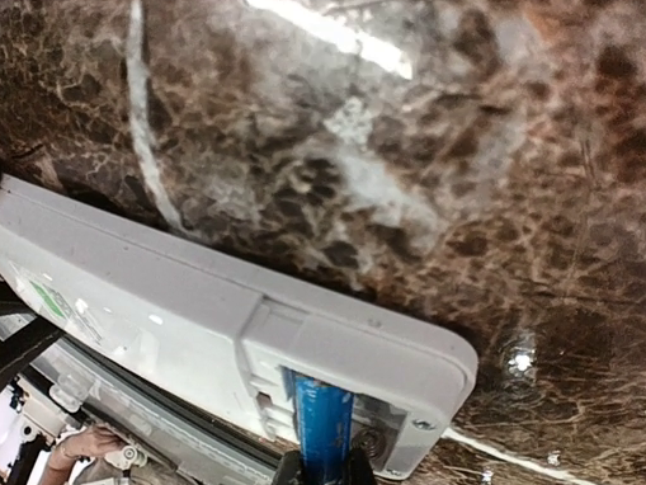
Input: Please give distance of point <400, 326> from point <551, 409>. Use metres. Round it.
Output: roughly 0.04 metres
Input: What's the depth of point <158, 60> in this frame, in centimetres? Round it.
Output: roughly 5 centimetres
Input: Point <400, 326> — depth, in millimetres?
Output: roughly 64 millimetres
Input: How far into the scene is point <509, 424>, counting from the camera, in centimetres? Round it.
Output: roughly 8 centimetres
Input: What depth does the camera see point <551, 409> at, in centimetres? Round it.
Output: roughly 7 centimetres
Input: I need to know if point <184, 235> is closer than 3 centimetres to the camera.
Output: no
